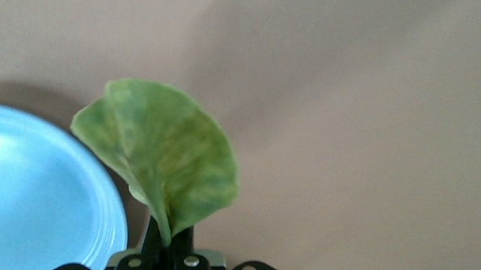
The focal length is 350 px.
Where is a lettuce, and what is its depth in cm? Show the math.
Position in the image: (161, 148)
Opposite edges: (108, 83), (214, 213)
Size in the image = √((214 - 108)² + (213 - 83)²) = 168 px
Real size ≈ 7.5 cm
Distance from the camera = focal length · real size / size in the image = 350 · 7.5 / 168 = 15.6 cm
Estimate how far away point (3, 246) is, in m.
0.266
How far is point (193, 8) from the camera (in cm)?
22.8
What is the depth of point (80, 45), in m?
0.229
